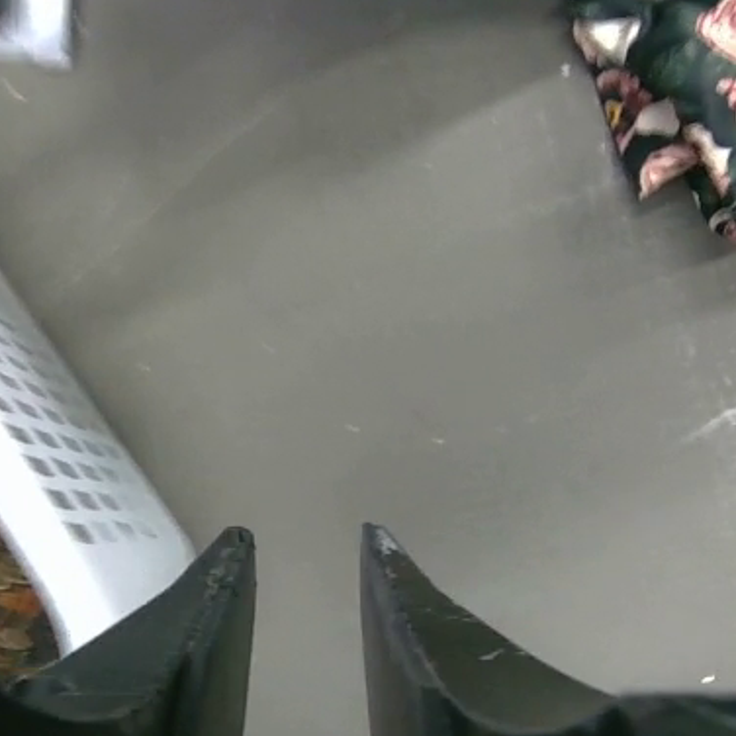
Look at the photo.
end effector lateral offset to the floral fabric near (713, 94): 95 millimetres right.
